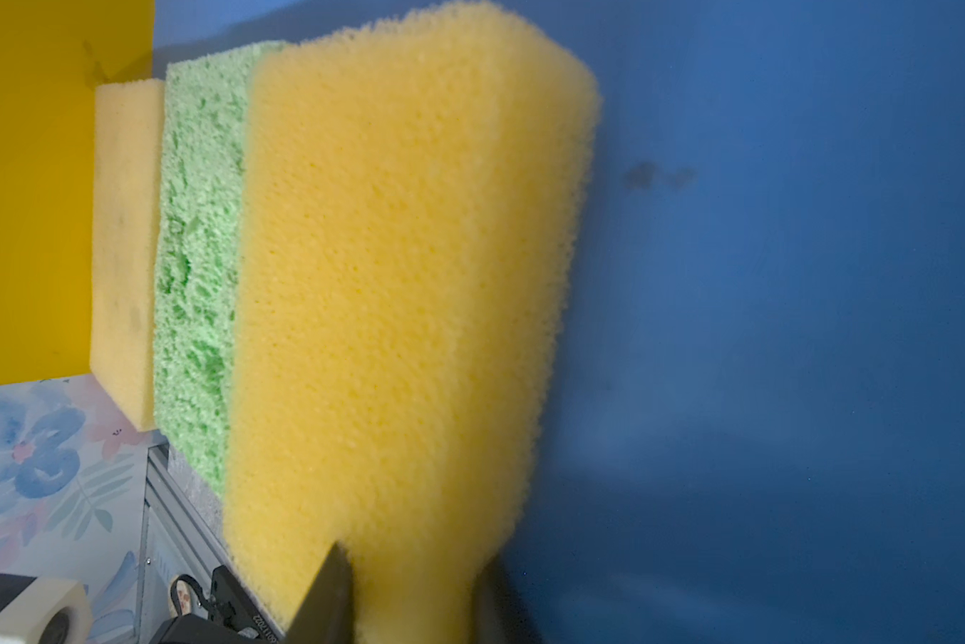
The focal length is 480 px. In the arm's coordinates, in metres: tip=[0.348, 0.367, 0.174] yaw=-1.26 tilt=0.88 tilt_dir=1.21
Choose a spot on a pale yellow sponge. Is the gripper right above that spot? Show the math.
Pale yellow sponge: at (421, 125)
Where the gripper would land: (451, 540)
Error right in the image ≈ 0.016 m (as if seen from straight overhead; perspective puts the point's pixel left of the landing spot)
Error up in the image ≈ 0.075 m
Image right, in the arm's axes = (cos(yaw), sin(yaw)) = (cos(-1.26), sin(-1.26)) = (0.306, -0.952)
Image up, in the arm's axes = (-sin(yaw), cos(yaw)) = (0.952, 0.306)
Move = error right × image right + error up × image up = 0.016 × (0.306, -0.952) + 0.075 × (0.952, 0.306) = (0.076, 0.008) m
New position = tip + move = (0.348, 0.367) + (0.076, 0.008) = (0.424, 0.375) m
Length of the move = √(0.076² + 0.008²) = 0.076 m
Lined up (within 0.02 m)? 0.076 ≥ 0.02, so no
